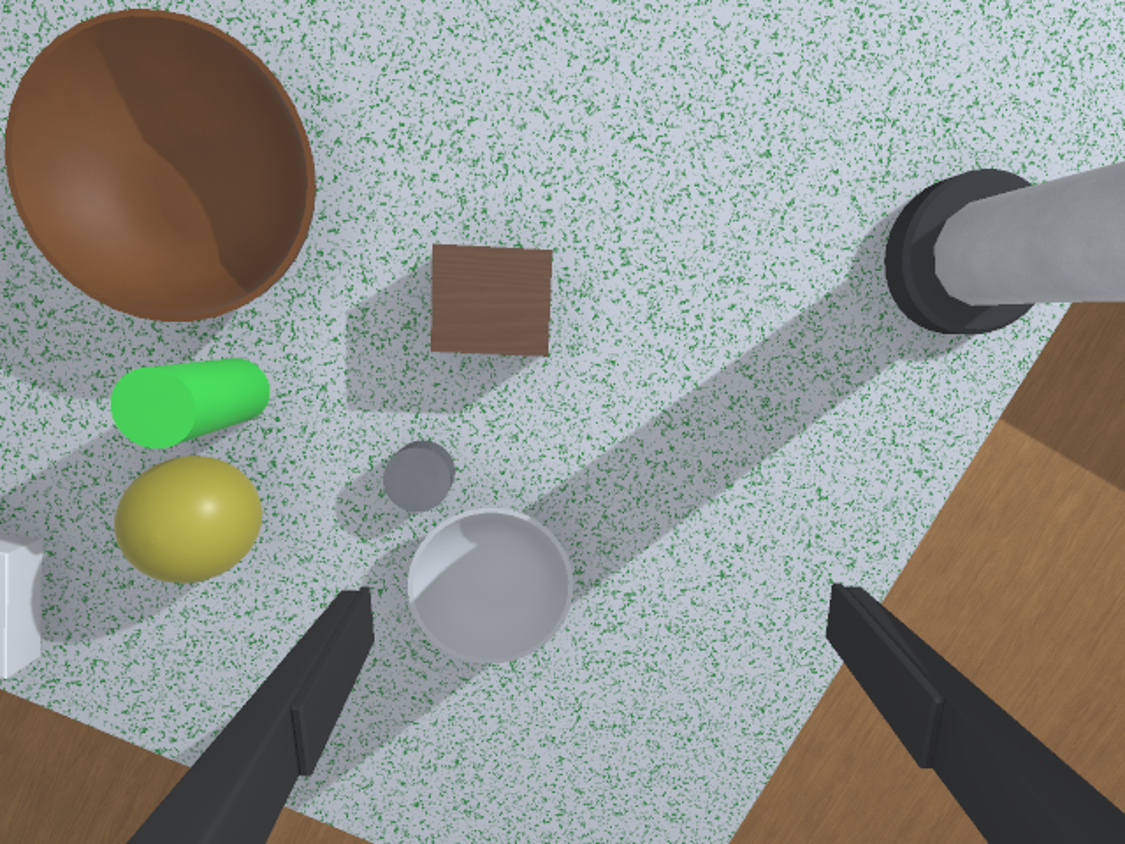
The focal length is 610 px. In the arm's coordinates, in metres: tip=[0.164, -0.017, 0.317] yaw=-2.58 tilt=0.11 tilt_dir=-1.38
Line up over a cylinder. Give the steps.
Cylinder: pixel (419, 475)
Spot straight below the gripper: (555, 428)
Gap right in the picture ≈ -0.077 m
Gap up in the picture ≈ -0.021 m
Picture right, in the arm's axes = (cos(yaw), sin(yaw)) = (cos(-2.58), sin(-2.58)) = (-0.846, -0.533)
Picture up, in the arm's axes = (-sin(yaw), cos(yaw)) = (0.533, -0.846)
Move = gap right × picture right + gap up × picture up = -0.077 × (-0.846, -0.533) + (-0.021) × (0.533, -0.846) = (0.054, 0.059) m
Goal = tip + move = (0.164, -0.017) + (0.054, 0.059) = (0.218, 0.042) m
Distance to move = √(0.054² + 0.059²) = 0.080 m
Lined up to begin with (within 0.02 m)? 0.080 ≥ 0.02, so no
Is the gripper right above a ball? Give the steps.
Ball: pixel (188, 519)
Spot straight below the gripper: (555, 428)
Gap right in the picture ≈ -0.180 m
Gap up in the picture ≈ -0.031 m
Picture right, in the arm's axes = (cos(yaw), sin(yaw)) = (cos(-2.58), sin(-2.58)) = (-0.846, -0.533)
Picture up, in the arm's axes = (-sin(yaw), cos(yaw)) = (0.533, -0.846)
Move = gap right × picture right + gap up × picture up = -0.180 × (-0.846, -0.533) + (-0.031) × (0.533, -0.846) = (0.136, 0.122) m
Goal = tip + move = (0.164, -0.017) + (0.136, 0.122) = (0.300, 0.105) m
Distance to move = √(0.136² + 0.122²) = 0.183 m
Lined up (within 0.02 m)? 0.183 ≥ 0.02, so no
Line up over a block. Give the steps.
Block: pixel (491, 299)
Spot straight below the gripper: (555, 428)
Gap right in the picture ≈ -0.034 m
Gap up in the picture ≈ 0.073 m
Picture right, in the arm's axes = (cos(yaw), sin(yaw)) = (cos(-2.58), sin(-2.58)) = (-0.846, -0.533)
Picture up, in the arm's axes = (-sin(yaw), cos(yaw)) = (0.533, -0.846)
Move = gap right × picture right + gap up × picture up = -0.034 × (-0.846, -0.533) + 0.073 × (0.533, -0.846) = (0.068, -0.044) m
Goal = tip + move = (0.164, -0.017) + (0.068, -0.044) = (0.232, -0.061) m
Distance to move = √(0.068² + (-0.044)²) = 0.081 m
Lined up to begin with (within 0.02 m)? 0.081 ≥ 0.02, so no
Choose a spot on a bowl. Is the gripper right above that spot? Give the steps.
Bowl: pixel (491, 586)
Spot straight below the gripper: (555, 428)
Gap right in the picture ≈ -0.040 m
Gap up in the picture ≈ -0.095 m
Picture right, in the arm's axes = (cos(yaw), sin(yaw)) = (cos(-2.58), sin(-2.58)) = (-0.846, -0.533)
Picture up, in the arm's axes = (-sin(yaw), cos(yaw)) = (0.533, -0.846)
Move = gap right × picture right + gap up × picture up = -0.040 × (-0.846, -0.533) + (-0.095) × (0.533, -0.846) = (-0.017, 0.102) m
Goal = tip + move = (0.164, -0.017) + (-0.017, 0.102) = (0.147, 0.085) m
Distance to move = √((-0.017)² + 0.102²) = 0.103 m
Lined up (within 0.02 m)? 0.103 ≥ 0.02, so no
